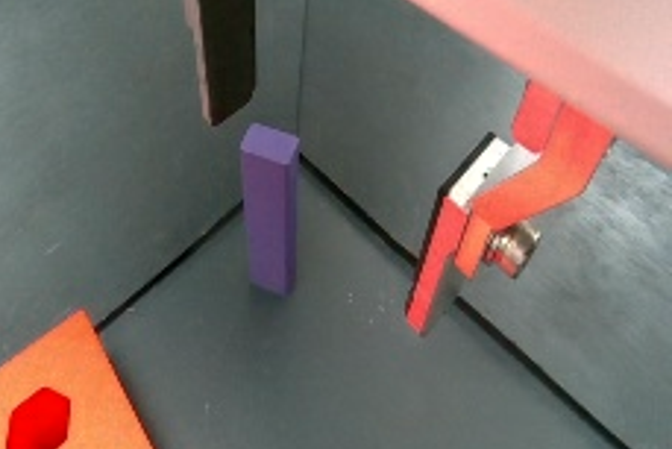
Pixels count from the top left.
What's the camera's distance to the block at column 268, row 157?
275 millimetres
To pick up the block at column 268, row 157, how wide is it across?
34 millimetres
